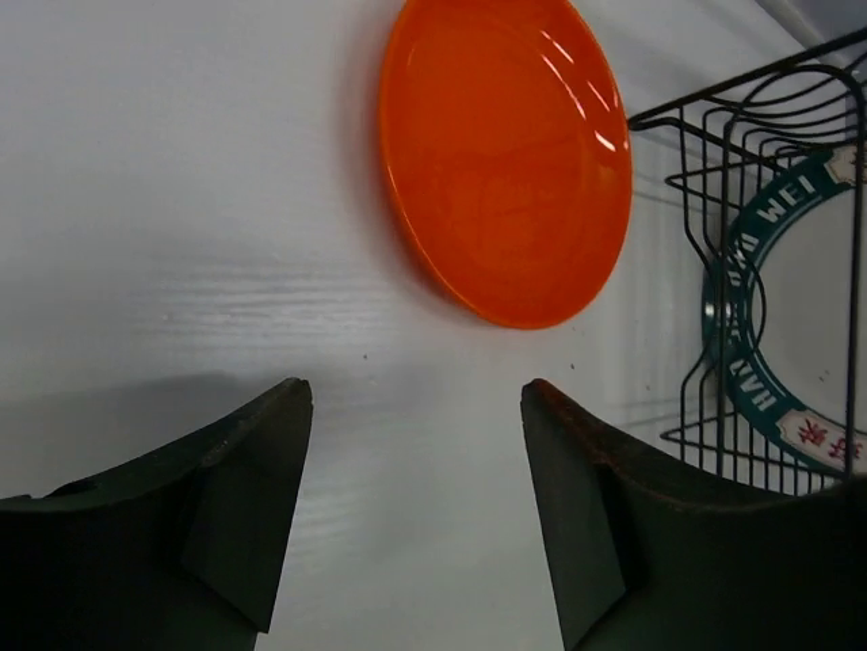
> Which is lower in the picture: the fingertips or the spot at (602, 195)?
In the picture, the fingertips appear lower than the spot at (602, 195).
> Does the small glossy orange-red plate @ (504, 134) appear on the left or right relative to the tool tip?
I'd say right.
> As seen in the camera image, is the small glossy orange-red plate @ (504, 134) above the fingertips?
Yes.
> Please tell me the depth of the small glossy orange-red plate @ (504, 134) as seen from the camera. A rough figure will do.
Close to 23 centimetres.
